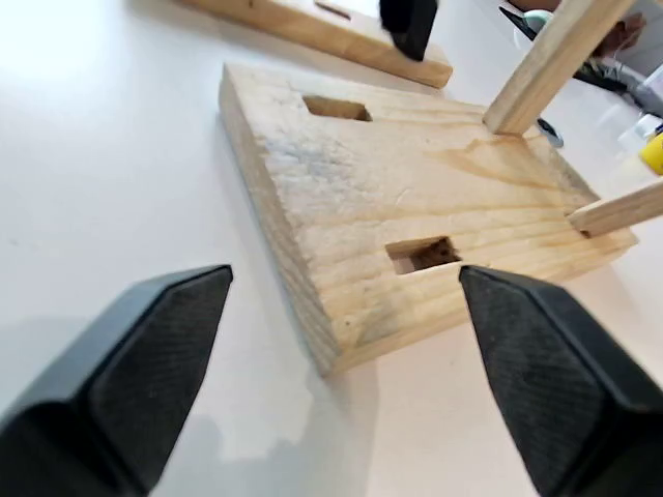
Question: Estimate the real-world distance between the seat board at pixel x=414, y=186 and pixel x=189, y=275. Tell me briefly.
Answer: The seat board at pixel x=414, y=186 and pixel x=189, y=275 sit about 0.110 m from each other.

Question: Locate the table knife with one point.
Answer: I can't tell, because I don't see any table knife.

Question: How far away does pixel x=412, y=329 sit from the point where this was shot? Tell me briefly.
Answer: Measured from the camera, pixel x=412, y=329 is 0.111 m away.

